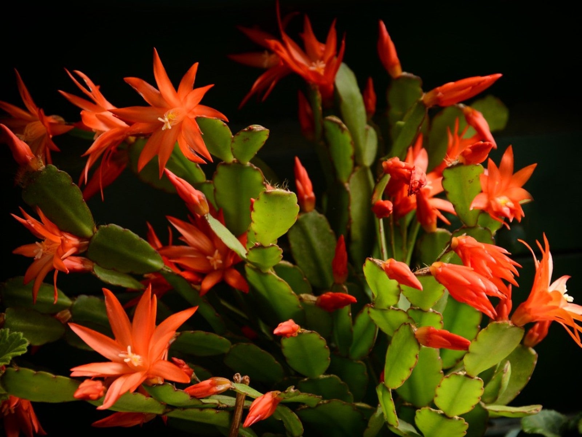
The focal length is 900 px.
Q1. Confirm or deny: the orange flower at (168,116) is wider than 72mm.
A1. No.

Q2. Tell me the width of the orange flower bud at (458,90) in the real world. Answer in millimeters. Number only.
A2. 8

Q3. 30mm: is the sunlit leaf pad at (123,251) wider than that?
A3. No.

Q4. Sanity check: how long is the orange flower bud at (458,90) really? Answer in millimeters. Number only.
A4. 34

